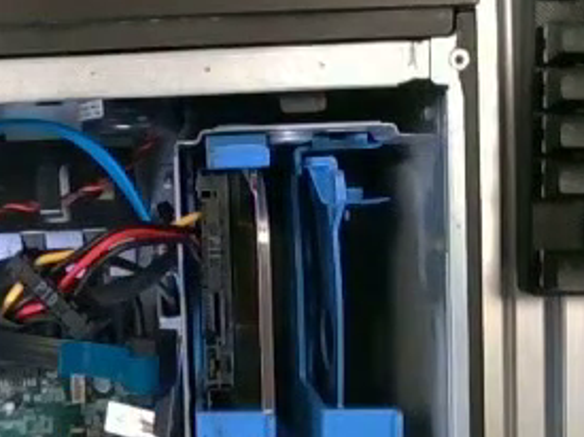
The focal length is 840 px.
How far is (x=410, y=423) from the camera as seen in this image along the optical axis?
0.846ft

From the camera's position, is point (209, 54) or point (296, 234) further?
point (296, 234)

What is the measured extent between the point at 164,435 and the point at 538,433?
19.5 centimetres

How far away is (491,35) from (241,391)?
0.230 metres

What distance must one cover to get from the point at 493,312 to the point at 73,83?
0.847 ft

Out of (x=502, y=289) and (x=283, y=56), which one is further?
(x=502, y=289)

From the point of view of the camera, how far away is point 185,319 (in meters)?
0.248

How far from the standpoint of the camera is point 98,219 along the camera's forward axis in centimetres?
27.0

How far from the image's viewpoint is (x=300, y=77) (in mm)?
209

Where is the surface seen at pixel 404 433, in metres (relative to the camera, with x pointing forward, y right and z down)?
(0.259, 0.033, 0.065)

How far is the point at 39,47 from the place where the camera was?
7.86 inches

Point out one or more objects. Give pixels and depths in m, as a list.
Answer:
- disk [234, 298]: 0.228 m

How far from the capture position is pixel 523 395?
15.97 inches

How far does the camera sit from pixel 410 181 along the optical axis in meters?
0.258

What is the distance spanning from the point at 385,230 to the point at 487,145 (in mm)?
136

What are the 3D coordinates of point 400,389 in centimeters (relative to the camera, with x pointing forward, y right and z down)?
(26.8, 3.3, 5.3)

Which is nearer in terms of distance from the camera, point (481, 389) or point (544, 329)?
point (481, 389)

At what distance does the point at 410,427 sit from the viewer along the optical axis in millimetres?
257
